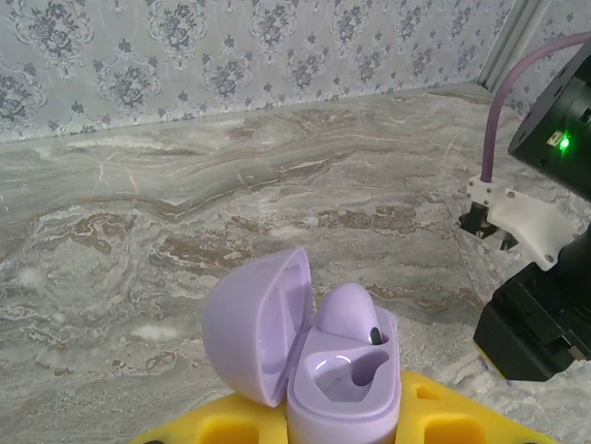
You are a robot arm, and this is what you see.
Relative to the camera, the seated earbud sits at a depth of 8.6cm.
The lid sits 6.6cm from the camera.
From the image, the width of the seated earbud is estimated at 1.2cm.
